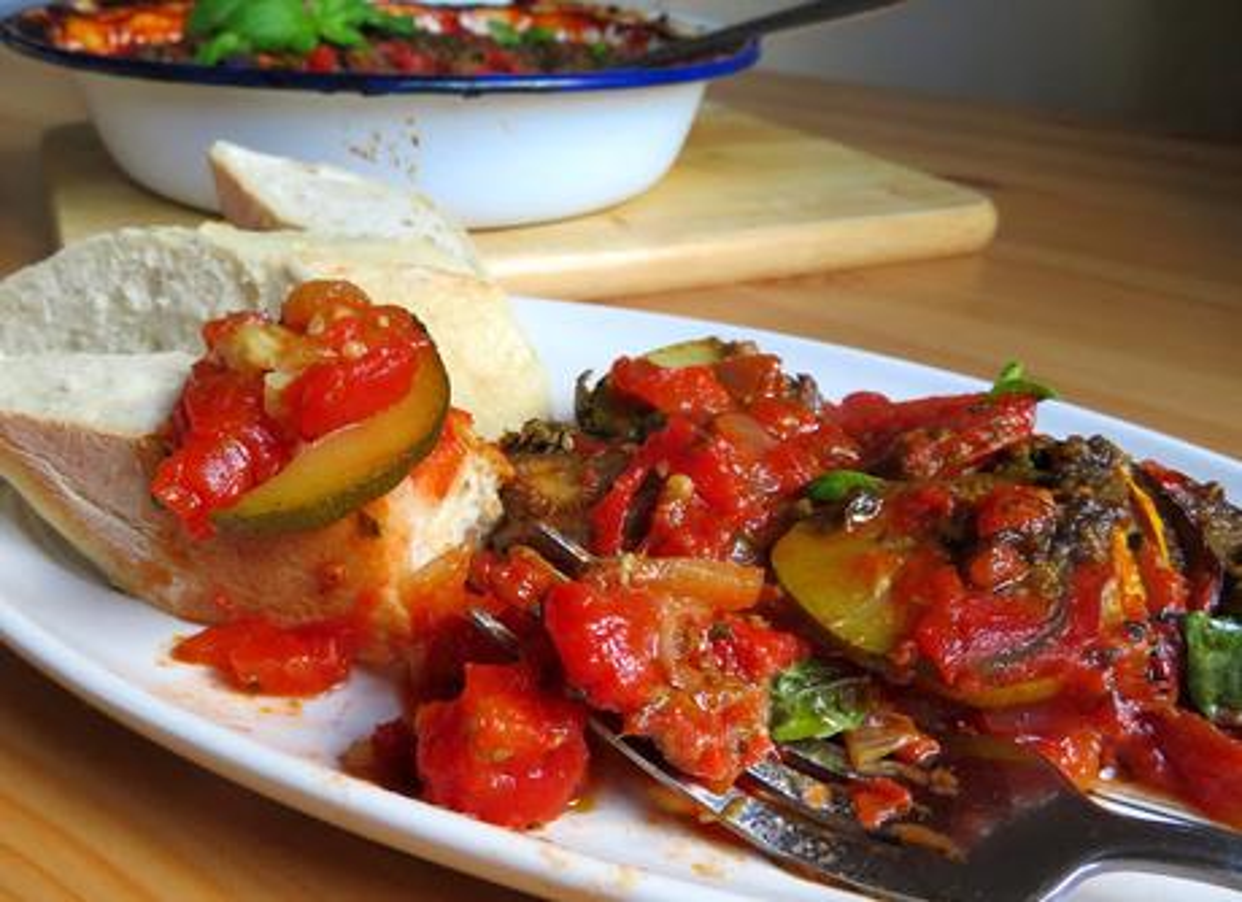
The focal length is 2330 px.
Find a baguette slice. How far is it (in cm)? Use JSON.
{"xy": [328, 201], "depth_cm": 64.0}
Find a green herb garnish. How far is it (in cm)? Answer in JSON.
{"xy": [816, 703], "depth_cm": 44.6}
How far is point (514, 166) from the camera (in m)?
0.76
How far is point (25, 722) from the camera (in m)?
0.46
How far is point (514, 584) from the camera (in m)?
0.45
